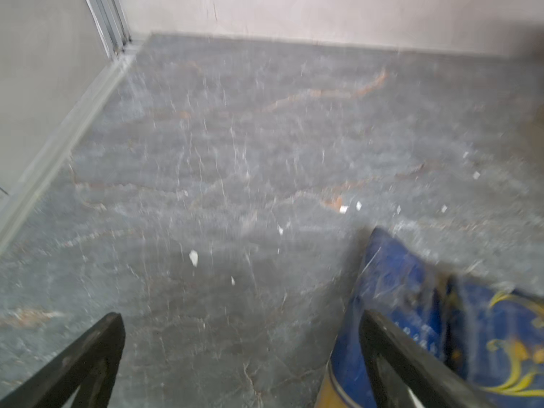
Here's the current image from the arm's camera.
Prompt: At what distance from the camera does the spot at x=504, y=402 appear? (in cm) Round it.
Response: about 12 centimetres

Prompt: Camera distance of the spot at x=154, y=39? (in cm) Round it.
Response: about 34 centimetres

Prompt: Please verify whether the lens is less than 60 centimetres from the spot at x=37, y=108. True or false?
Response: true

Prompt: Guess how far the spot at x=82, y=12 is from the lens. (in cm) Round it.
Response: about 30 centimetres

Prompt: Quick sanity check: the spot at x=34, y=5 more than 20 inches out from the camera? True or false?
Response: false

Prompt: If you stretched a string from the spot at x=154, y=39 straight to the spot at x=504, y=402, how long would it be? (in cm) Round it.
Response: about 47 centimetres

